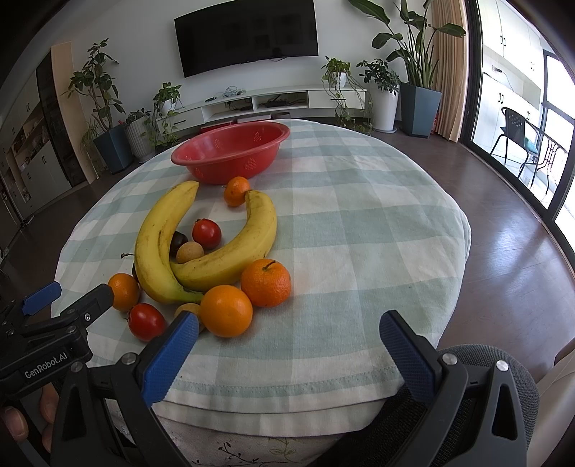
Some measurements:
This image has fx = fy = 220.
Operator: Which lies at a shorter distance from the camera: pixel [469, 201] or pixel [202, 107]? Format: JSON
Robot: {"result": "pixel [469, 201]"}
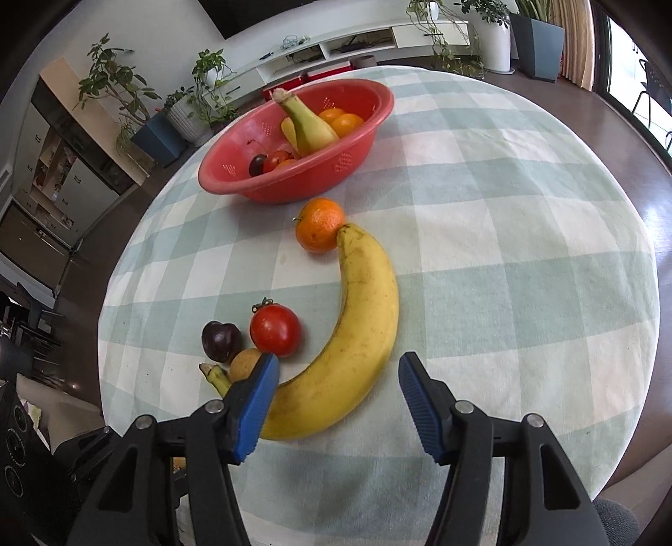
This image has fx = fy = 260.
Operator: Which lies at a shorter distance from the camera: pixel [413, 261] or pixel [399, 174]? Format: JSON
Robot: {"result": "pixel [413, 261]"}
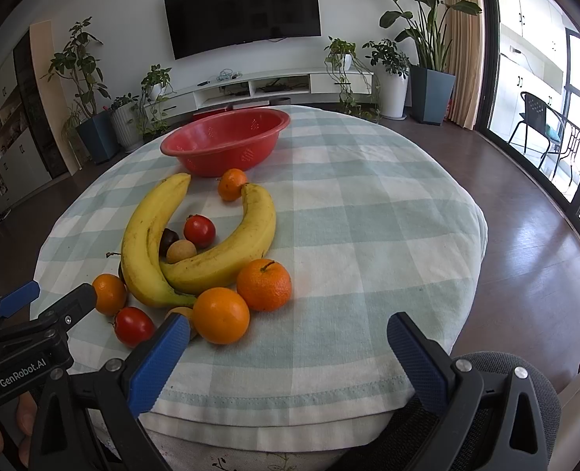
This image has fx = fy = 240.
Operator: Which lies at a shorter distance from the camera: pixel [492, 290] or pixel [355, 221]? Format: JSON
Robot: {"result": "pixel [355, 221]"}
